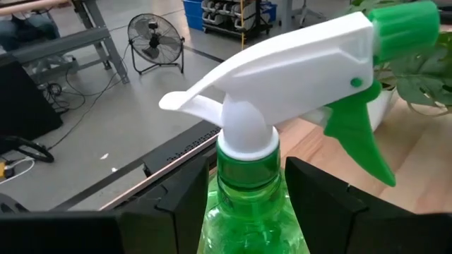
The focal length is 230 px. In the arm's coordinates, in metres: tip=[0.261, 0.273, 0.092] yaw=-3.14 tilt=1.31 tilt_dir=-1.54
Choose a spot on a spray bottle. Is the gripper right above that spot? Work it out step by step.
Spray bottle: pixel (300, 75)
Going straight down, the gripper lands at: (249, 169)
Error right in the picture ≈ 0.020 m
Error up in the picture ≈ -0.003 m
Picture right, in the arm's axes = (cos(yaw), sin(yaw)) = (cos(-3.14), sin(-3.14)) = (-1.000, -0.002)
Picture up, in the arm's axes = (-sin(yaw), cos(yaw)) = (0.002, -1.000)
Move = error right × picture right + error up × picture up = 0.020 × (-1.000, -0.002) + (-0.003) × (0.002, -1.000) = (-0.020, 0.003) m
Target = tip + move = (0.261, 0.273) + (-0.020, 0.003) = (0.241, 0.276) m
Length of the move = √((-0.020)² + 0.003²) = 0.02022 m
Lined up (within 0.02 m)? 0.02022 ≥ 0.02, so no
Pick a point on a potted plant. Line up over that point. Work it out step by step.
Potted plant: pixel (417, 74)
Going straight down, the gripper lands at: (249, 169)
Error right in the picture ≈ 0.131 m
Error up in the picture ≈ 0.083 m
Picture right, in the arm's axes = (cos(yaw), sin(yaw)) = (cos(-3.14), sin(-3.14)) = (-1.000, -0.002)
Picture up, in the arm's axes = (-sin(yaw), cos(yaw)) = (0.002, -1.000)
Move = error right × picture right + error up × picture up = 0.131 × (-1.000, -0.002) + 0.083 × (0.002, -1.000) = (-0.131, -0.083) m
Target = tip + move = (0.261, 0.273) + (-0.131, -0.083) = (0.130, 0.190) m
Length of the move = √((-0.131)² + (-0.083)²) = 0.155 m
Lined up to begin with (within 0.02 m)? 0.155 ≥ 0.02, so no
